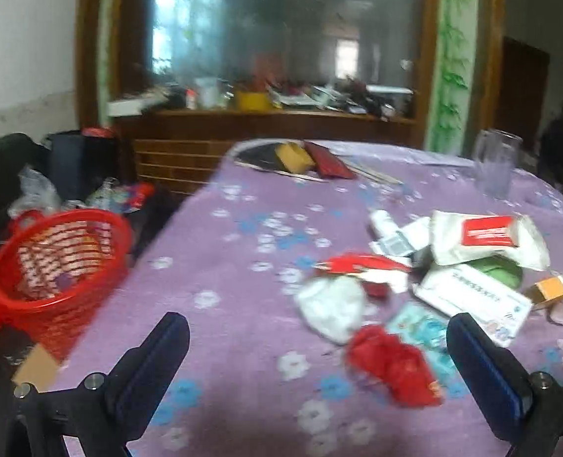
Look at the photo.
[request] In terms of distance to the camera, which is greater: pixel (x=450, y=176) or pixel (x=80, y=90)?
[1] pixel (x=80, y=90)
[2] pixel (x=450, y=176)
[reply] 1
[request] Where along the depth axis is pixel (x=160, y=16), counting from the camera?
[1] 1061 mm
[2] 506 mm
[reply] 1
[request] Tell which is farther away: pixel (x=322, y=56) or pixel (x=248, y=284).
[1] pixel (x=248, y=284)
[2] pixel (x=322, y=56)
[reply] 2
[request] is pixel (x=180, y=29) more distant from the lens than pixel (x=62, y=302)
[1] Yes
[2] No
[reply] 1
